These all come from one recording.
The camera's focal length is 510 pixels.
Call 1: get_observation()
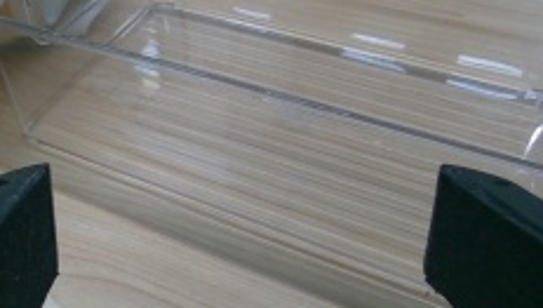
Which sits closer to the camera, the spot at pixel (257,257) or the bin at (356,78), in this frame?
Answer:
spot at pixel (257,257)
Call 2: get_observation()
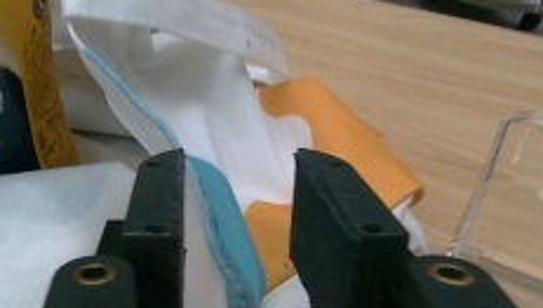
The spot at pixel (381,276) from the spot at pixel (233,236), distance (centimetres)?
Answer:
9.1
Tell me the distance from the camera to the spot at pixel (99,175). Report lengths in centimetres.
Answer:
19.6
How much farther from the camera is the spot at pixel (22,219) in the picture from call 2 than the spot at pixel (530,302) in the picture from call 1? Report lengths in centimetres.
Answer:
10.6
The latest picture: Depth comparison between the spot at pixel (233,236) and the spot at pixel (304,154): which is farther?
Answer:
spot at pixel (233,236)
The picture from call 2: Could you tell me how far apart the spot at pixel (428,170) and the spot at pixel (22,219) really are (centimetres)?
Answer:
21.7
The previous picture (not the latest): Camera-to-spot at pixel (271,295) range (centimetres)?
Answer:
20.6
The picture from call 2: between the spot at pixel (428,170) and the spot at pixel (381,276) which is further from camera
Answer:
spot at pixel (428,170)
